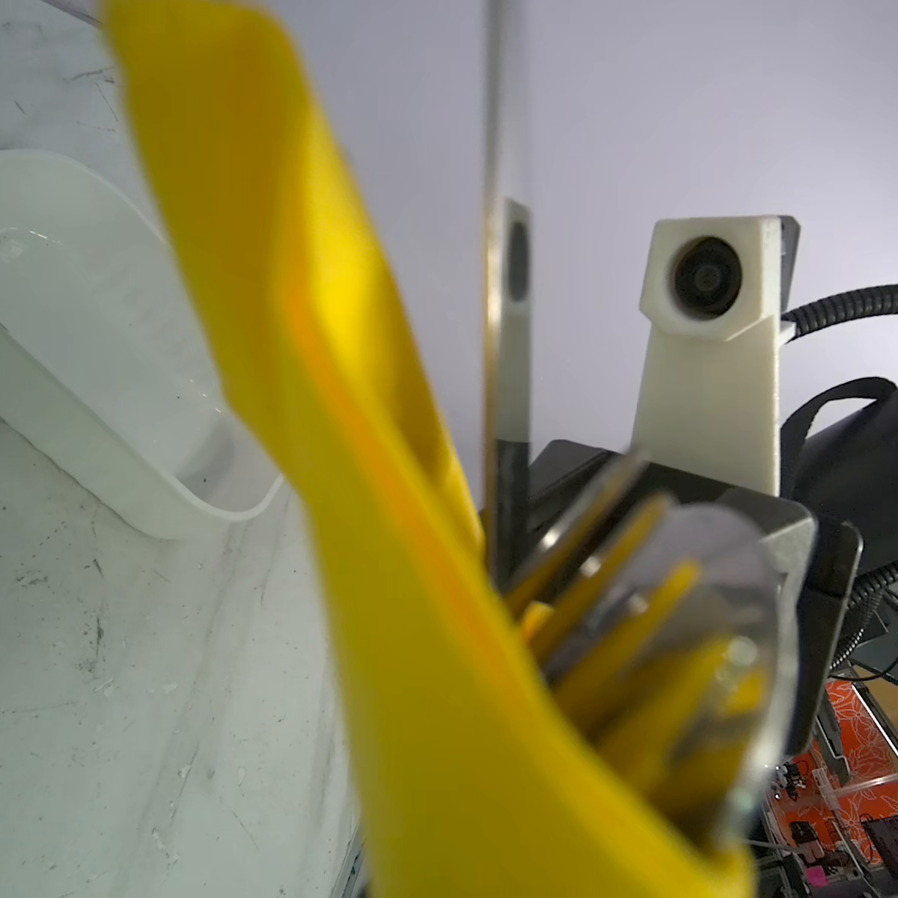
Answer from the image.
From the fingertips, the distance to the white tray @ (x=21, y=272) comes to 0.449 meters.
